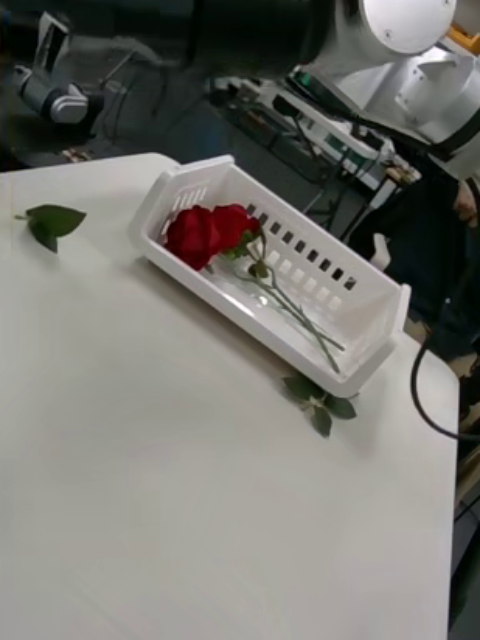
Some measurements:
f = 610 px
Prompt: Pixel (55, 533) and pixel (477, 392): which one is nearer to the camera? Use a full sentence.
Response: In this photo, of pixel (55, 533) and pixel (477, 392), the one closer to the camera is pixel (55, 533).

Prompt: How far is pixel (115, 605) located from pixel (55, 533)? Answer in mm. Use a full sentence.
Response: The real-world distance between pixel (115, 605) and pixel (55, 533) is approximately 67 mm.

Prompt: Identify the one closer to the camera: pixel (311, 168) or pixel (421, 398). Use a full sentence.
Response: Between pixel (311, 168) and pixel (421, 398), the one more in the foreground is pixel (421, 398).

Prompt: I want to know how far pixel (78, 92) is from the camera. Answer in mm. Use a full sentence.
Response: Measured from the camera, pixel (78, 92) is 2607 mm away.

